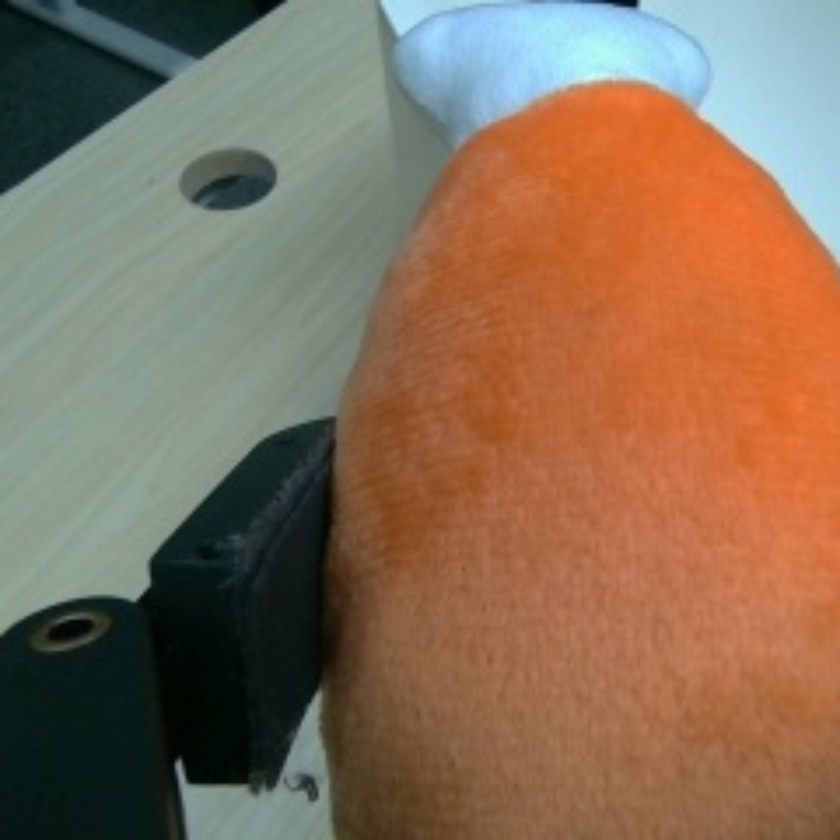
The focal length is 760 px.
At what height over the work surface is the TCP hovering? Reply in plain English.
The drop is 0.181 m.
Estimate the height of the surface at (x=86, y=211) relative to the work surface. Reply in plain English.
It's 0.000 m up.
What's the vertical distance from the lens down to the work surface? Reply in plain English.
The camera is at 0.278 m.
